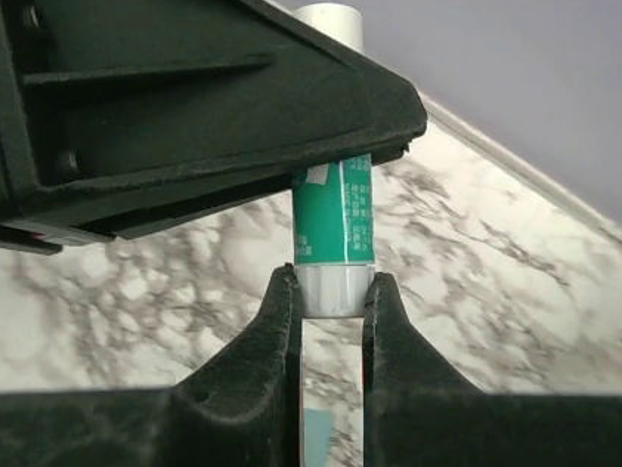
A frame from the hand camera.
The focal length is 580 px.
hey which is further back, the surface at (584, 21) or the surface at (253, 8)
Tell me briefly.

That would be the surface at (584, 21).

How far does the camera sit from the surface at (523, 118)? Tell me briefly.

Around 0.574 metres.

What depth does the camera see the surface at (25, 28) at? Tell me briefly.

The camera is 0.118 metres from the surface at (25, 28).

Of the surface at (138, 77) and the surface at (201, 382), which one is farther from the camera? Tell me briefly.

The surface at (138, 77), I'd say.

